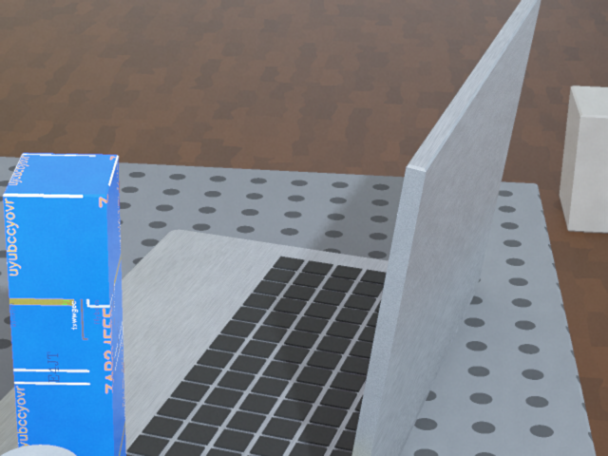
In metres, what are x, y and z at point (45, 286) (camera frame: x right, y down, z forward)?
(-0.102, 0.023, 0.566)

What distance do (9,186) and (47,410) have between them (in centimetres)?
9.7

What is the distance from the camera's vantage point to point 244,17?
4603mm

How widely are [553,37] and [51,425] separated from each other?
4.049 meters

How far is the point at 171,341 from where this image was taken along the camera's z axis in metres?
0.810

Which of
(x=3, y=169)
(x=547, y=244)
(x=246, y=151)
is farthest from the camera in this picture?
(x=246, y=151)

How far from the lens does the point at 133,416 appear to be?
28.92 inches

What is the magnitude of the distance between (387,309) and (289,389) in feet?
0.626

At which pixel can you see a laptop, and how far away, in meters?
[311, 314], 0.843 meters

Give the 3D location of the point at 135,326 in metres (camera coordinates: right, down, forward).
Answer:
(-0.097, 0.056, 0.826)

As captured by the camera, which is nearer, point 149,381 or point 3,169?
point 149,381

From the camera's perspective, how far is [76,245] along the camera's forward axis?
22.01 inches

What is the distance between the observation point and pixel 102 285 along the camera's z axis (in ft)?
1.857

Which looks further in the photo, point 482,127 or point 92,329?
point 482,127

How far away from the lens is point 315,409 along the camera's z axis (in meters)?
0.743

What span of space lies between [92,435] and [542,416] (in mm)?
278

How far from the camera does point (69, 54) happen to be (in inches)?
164.47

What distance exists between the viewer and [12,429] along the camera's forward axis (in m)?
0.720
